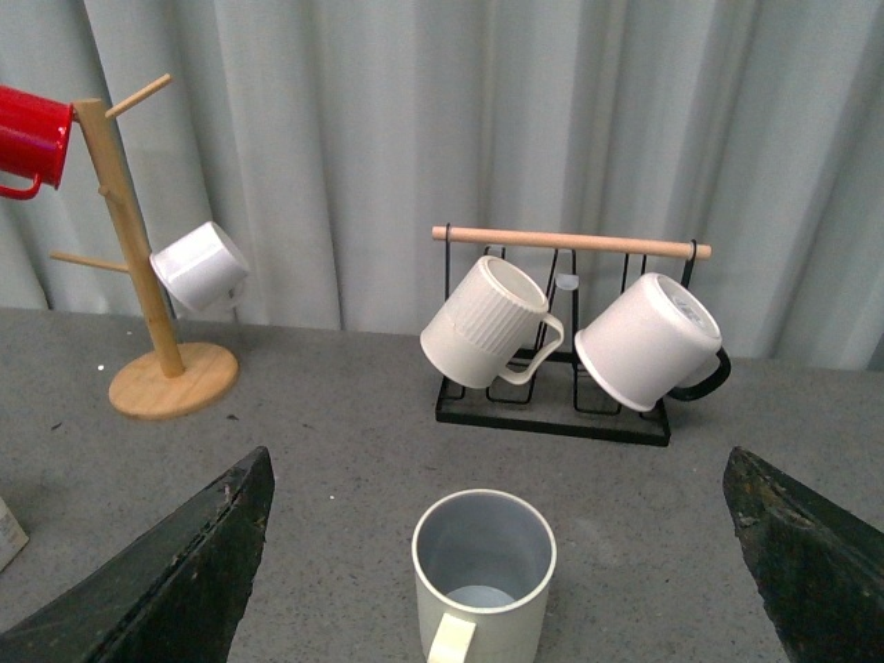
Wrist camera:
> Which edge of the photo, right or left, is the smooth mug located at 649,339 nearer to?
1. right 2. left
1.
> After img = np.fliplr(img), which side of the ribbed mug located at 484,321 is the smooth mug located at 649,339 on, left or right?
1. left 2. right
1.
